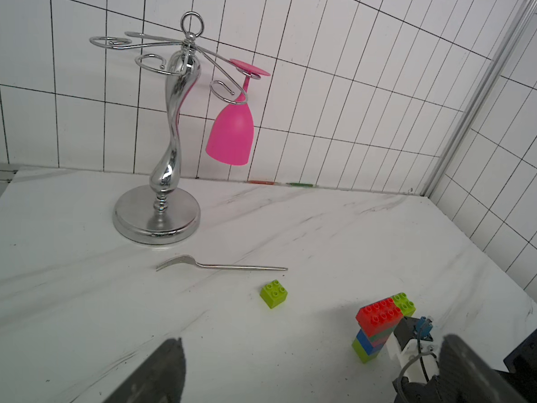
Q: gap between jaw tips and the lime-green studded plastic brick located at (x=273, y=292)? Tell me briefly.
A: 16.4in away.
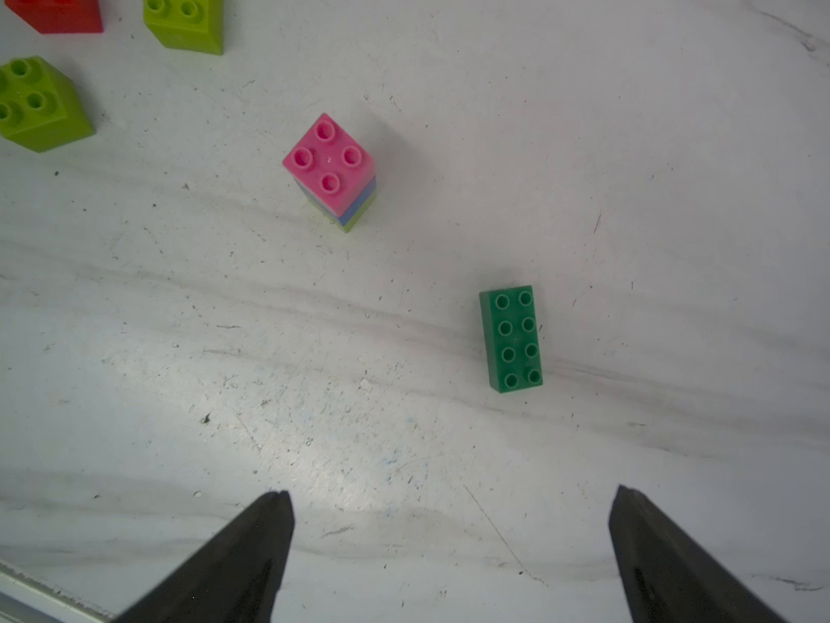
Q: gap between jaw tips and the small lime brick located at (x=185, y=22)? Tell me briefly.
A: 10.5in away.
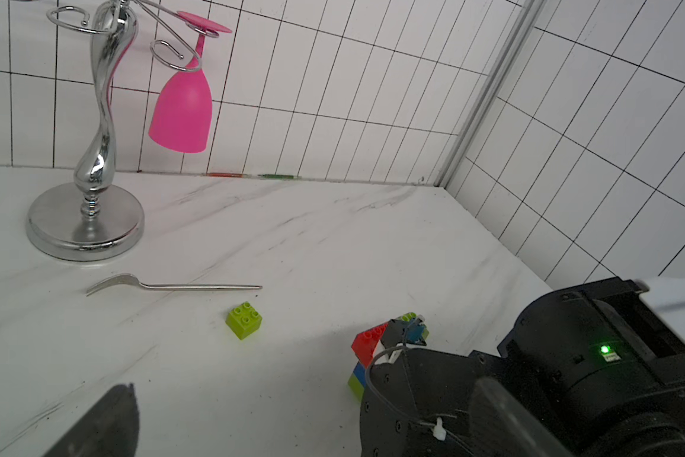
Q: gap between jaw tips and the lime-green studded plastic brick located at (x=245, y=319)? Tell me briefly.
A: 16.4in away.
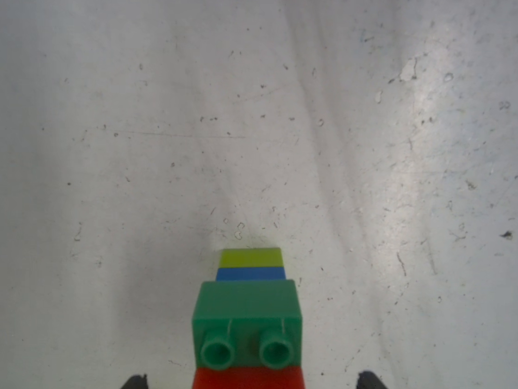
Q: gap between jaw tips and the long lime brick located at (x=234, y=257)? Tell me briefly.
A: 2.6in away.
